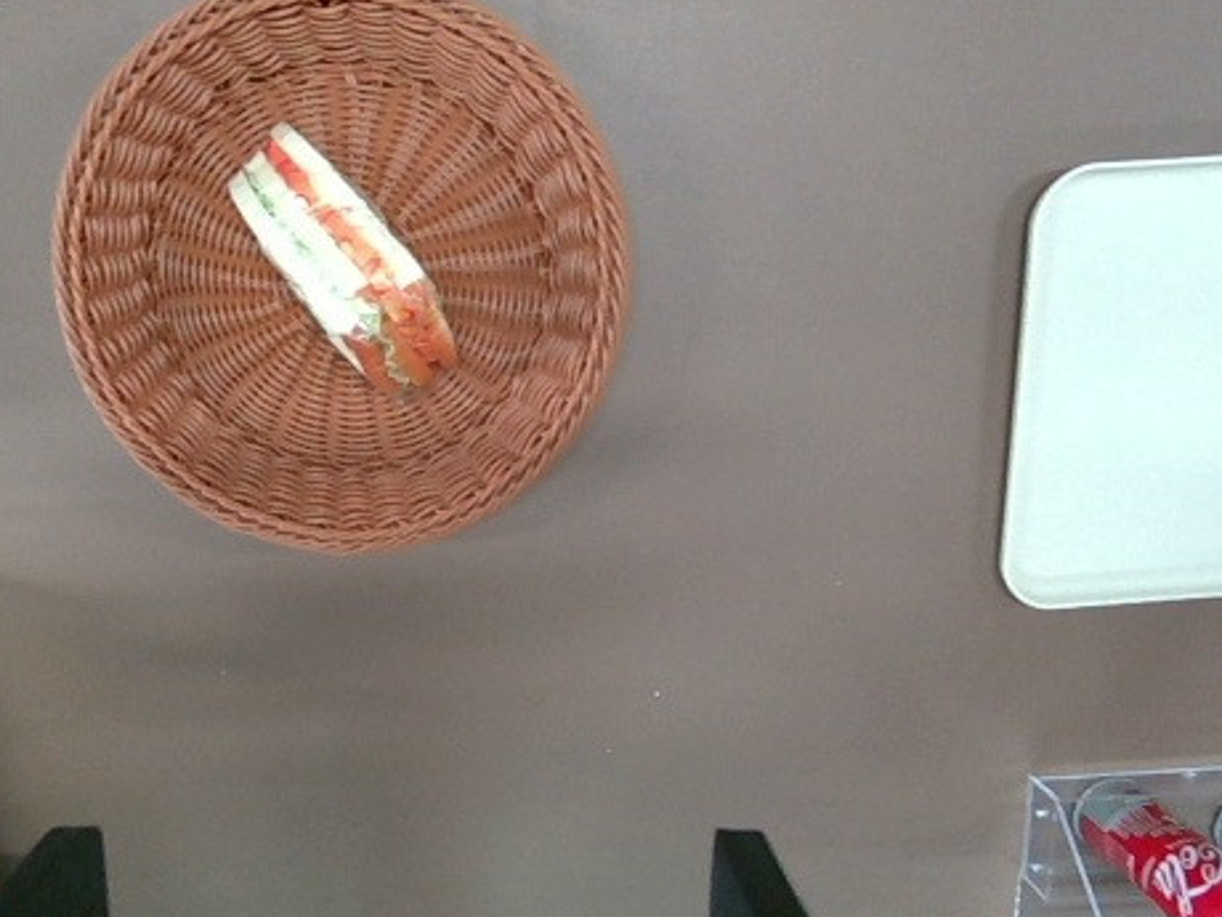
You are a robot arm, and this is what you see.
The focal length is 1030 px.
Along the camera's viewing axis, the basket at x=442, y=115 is 54.8 cm out.
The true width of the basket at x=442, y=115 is 28.9 cm.
